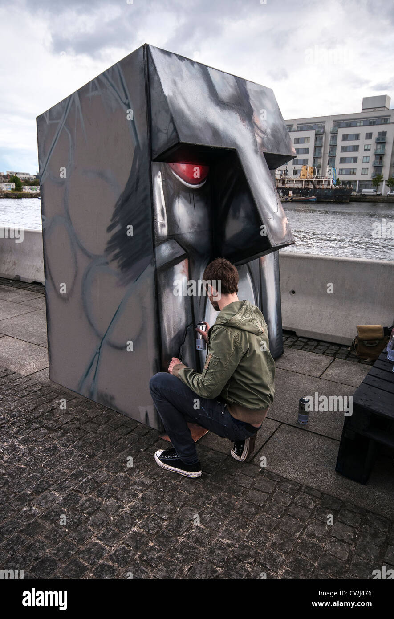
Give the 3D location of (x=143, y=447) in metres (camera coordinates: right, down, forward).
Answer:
(-0.46, 1.18, 3.37)

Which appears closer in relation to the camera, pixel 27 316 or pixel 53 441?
pixel 53 441

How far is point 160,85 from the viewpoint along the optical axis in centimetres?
288

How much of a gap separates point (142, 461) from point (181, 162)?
2.48m

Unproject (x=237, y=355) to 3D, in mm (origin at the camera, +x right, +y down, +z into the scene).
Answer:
(256, 291, 2520)

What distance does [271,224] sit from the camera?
11.9 ft

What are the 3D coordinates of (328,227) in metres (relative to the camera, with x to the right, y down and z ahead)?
(15.14, -9.42, 45.50)

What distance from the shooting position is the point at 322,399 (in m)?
4.15

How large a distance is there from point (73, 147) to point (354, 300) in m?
4.13

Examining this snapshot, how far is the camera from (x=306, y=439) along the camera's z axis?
11.6 ft

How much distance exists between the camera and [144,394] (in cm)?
358

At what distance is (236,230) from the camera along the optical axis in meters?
3.65

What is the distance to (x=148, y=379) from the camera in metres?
3.51

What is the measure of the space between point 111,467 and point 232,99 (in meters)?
3.31

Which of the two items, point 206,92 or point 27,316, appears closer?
point 206,92

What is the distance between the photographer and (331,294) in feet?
19.0

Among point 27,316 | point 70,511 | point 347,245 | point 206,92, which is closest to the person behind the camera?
point 70,511

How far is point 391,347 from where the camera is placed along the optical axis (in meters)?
3.63

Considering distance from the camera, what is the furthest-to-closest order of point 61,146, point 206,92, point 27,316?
1. point 27,316
2. point 61,146
3. point 206,92

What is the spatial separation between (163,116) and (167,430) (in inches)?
92.1

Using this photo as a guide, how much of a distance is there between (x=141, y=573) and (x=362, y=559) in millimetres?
1290

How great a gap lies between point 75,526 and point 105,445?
86 centimetres

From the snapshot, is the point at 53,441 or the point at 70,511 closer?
the point at 70,511
